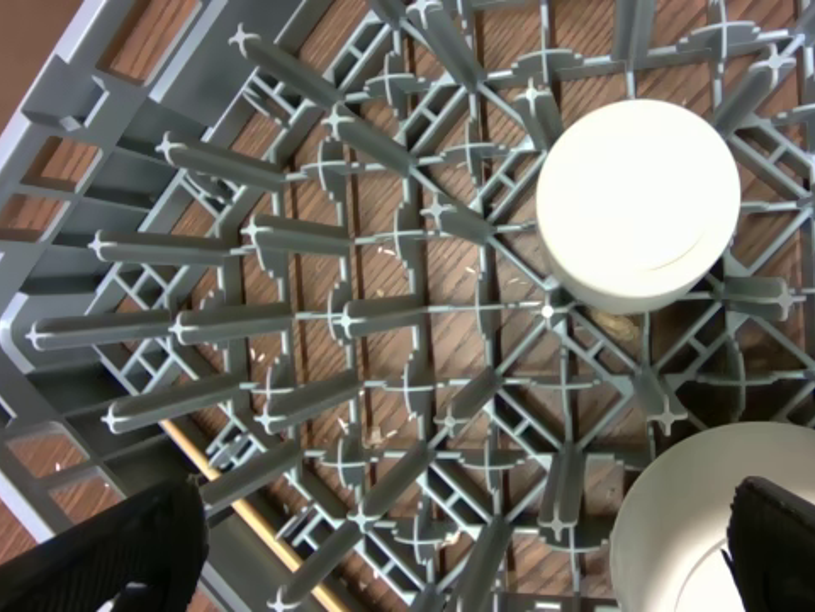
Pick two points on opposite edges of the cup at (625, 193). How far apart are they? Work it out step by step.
Actual size ≈ 5.7 cm
Edges: (565, 133), (705, 274)
Apparent size = √((705 − 565)² + (274 − 133)²) = 199 px
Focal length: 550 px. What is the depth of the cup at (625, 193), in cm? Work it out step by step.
Distance = focal length × actual size / apparent size = 550 × 5.7 / 199 = 15.8 cm
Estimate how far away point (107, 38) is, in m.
0.22
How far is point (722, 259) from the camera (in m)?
0.24
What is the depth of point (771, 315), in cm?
18.2
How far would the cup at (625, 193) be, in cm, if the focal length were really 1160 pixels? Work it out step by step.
Distance = focal length × actual size / apparent size = 1160 × 5.7 / 199 = 33.2 cm
